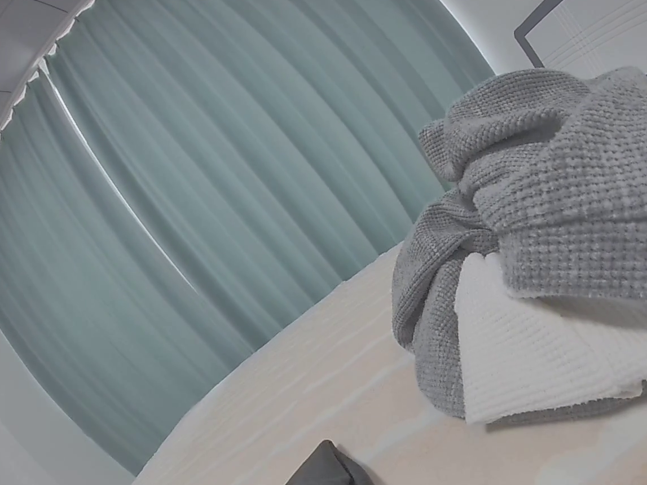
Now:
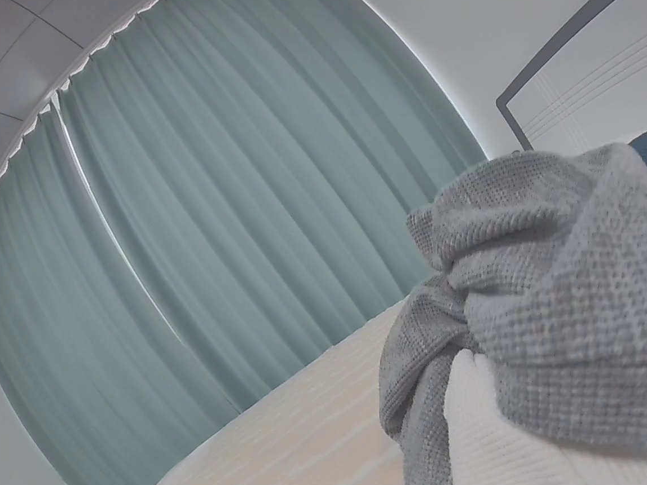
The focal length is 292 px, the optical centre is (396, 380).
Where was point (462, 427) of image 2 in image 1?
[471, 311]
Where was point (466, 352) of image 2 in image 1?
[476, 254]
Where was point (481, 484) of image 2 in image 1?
[488, 358]
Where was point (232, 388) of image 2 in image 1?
[244, 328]
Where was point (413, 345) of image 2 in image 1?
[425, 250]
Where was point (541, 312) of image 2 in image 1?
[539, 178]
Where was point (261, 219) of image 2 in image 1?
[267, 156]
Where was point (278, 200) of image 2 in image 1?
[284, 136]
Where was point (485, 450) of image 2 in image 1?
[492, 327]
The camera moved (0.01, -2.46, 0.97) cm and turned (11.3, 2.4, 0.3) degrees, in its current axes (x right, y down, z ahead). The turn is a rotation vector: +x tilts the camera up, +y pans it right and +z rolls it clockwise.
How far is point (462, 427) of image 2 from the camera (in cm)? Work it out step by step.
In image 1: (471, 311)
Lens distortion: small
With the camera's turn undone = (471, 311) rotated by (-11.3, -2.4, -0.3) degrees = (456, 370)
Shift in y = 370 − 427 = -57 px
Pixels from centre = 370 − 380 = -10 px
Depth = (focal length × move down − pixels from centre × move ahead) ÷ shift = (292 × (-2.46) − (-10) × 0.97) ÷ (-57) = (-718.32 − (-9.7)) ÷ (-57) = -708.62 ÷ (-57) = 12.4 cm
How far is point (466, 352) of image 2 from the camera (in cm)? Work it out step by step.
In image 1: (476, 254)
Lens distortion: too large to triangulate
Estimated depth ≈ 15.5 cm
